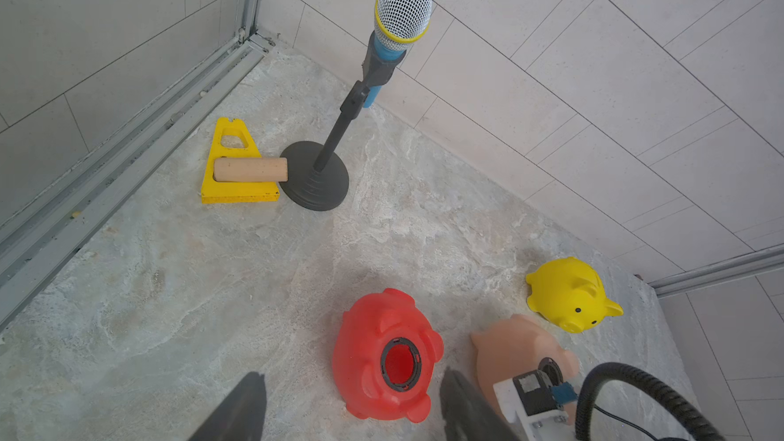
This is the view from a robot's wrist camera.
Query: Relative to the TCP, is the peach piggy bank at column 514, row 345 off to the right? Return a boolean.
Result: true
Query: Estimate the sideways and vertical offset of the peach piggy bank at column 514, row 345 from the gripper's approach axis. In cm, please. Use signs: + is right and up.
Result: [20.1, -22.0]
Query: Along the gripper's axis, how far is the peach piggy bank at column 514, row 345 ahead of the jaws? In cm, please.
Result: 19.9
